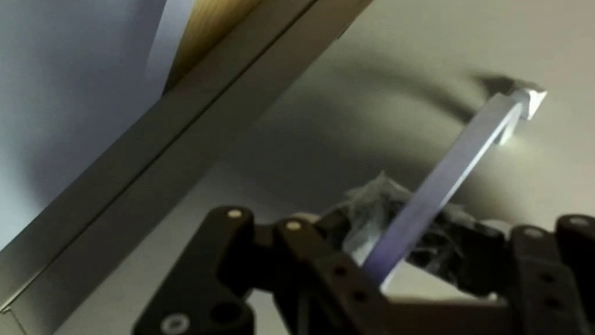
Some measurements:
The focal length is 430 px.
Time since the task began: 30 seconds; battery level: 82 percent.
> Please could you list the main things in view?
There is a silver handle on a pale panel, a grey frame or edge, a strip of wood-coloured material, black gripper parts and some crumpled translucent material.
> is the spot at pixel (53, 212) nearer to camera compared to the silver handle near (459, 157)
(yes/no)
No.
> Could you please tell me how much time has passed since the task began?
30 seconds have passed since the task began.
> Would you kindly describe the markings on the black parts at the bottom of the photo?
They have small round spots that look like screws or holes, some of them pale or shiny.
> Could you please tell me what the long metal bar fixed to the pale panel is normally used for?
Pulling something open or closed
